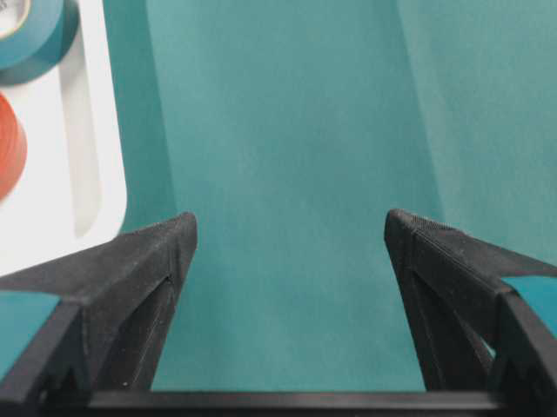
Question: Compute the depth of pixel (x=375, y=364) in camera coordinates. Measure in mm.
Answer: 242 mm

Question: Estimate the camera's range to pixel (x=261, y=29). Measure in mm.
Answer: 292 mm

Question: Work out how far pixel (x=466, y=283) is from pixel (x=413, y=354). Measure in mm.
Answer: 144 mm

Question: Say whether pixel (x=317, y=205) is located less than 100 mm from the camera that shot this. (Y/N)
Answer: N

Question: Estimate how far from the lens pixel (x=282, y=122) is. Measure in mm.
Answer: 277 mm

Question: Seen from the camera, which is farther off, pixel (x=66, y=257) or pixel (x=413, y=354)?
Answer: pixel (x=413, y=354)

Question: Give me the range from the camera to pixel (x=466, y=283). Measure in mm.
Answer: 109 mm

